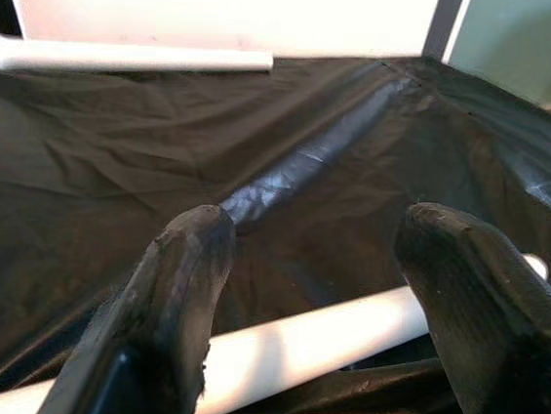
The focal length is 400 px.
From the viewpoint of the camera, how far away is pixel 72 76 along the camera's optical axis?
0.52 meters

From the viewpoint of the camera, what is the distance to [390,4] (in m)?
0.85

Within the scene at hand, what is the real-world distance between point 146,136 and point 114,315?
1.238 feet

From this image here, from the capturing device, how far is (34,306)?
205mm

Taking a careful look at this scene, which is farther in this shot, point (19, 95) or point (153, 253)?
point (19, 95)

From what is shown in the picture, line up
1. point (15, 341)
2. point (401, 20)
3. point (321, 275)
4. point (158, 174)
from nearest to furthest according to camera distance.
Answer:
point (15, 341)
point (321, 275)
point (158, 174)
point (401, 20)

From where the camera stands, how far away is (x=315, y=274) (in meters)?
0.26

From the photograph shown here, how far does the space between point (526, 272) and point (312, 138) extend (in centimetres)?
39.0

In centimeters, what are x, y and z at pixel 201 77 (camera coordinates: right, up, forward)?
(-11.0, 19.4, 59.6)

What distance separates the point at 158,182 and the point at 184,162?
44 millimetres

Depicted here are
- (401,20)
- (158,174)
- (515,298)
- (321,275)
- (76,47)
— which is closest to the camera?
(515,298)

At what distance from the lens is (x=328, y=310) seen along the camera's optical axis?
0.679 ft

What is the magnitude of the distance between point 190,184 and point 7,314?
169 mm

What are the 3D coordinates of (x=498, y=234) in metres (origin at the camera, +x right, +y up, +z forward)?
(0.041, -0.005, 0.072)

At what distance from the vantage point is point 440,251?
78mm

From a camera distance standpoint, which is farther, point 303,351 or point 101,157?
point 101,157

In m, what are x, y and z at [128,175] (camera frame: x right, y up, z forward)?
(-0.124, 0.027, 0.338)

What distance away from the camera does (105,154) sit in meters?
0.36

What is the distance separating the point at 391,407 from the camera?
187 mm

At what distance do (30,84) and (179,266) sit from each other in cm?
50.7

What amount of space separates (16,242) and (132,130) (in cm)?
20.1

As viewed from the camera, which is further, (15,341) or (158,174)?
(158,174)

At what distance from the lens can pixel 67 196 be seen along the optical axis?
0.30 metres
